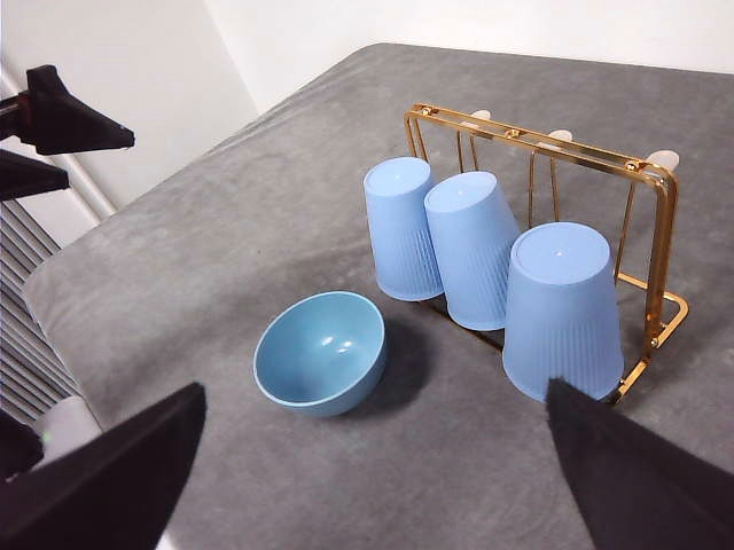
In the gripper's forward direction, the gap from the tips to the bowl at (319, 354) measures 32.9 cm.
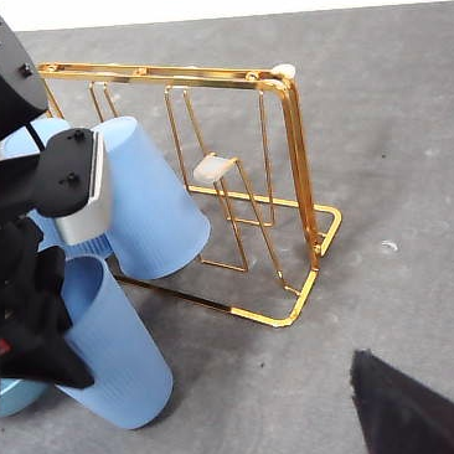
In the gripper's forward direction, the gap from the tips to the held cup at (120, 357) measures 18.9 cm.
